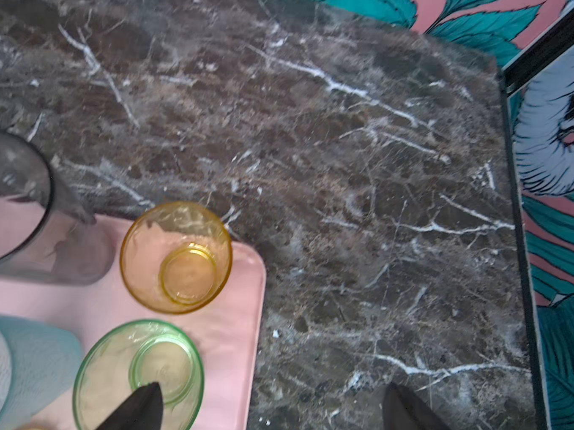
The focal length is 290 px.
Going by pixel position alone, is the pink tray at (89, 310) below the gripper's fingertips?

No

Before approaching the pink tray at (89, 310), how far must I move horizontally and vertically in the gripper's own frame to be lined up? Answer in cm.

17.6 centimeters left, 9.8 centimeters down

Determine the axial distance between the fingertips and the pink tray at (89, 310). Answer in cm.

Roughly 16.3 centimeters

